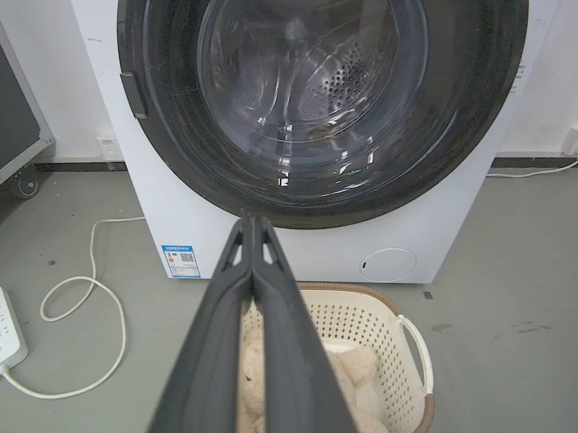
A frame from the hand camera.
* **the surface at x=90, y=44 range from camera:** 36cm
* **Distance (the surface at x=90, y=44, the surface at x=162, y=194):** 26cm
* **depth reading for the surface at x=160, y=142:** 43cm
